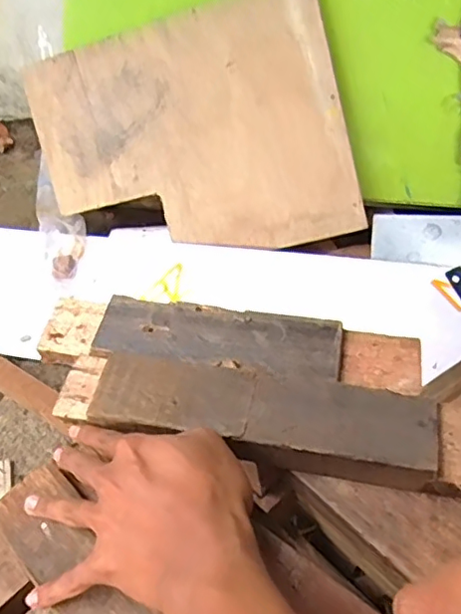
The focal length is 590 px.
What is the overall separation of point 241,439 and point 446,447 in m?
0.139

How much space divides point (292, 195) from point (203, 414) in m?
0.597

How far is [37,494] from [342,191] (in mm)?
665

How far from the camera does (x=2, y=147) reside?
1278 millimetres

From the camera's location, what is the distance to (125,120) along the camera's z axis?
97.3 centimetres

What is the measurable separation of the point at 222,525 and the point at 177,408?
0.120 meters

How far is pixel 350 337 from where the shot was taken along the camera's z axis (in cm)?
46.9

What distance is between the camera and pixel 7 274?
3.366 ft

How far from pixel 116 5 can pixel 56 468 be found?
2.654 ft

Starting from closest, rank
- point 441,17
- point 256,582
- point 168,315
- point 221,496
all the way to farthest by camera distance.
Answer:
point 256,582
point 221,496
point 168,315
point 441,17

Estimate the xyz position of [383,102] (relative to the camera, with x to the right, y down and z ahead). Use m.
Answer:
(0.246, -0.327, 0.929)

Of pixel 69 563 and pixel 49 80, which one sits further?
pixel 49 80

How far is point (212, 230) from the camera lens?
98.7 centimetres

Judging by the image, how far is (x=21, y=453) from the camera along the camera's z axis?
0.882 m

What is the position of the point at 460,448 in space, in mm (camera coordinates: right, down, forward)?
(155, 95, 400)

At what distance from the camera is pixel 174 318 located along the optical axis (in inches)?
18.89

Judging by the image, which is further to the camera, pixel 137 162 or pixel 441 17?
pixel 137 162

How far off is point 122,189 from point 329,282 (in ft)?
1.269

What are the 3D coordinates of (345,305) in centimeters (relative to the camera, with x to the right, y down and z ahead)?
(17.7, -0.3, 90.9)

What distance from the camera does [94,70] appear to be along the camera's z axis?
95.9 centimetres

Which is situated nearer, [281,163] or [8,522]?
[8,522]

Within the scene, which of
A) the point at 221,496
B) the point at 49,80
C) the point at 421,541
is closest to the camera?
the point at 221,496

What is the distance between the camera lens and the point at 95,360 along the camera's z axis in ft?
1.558
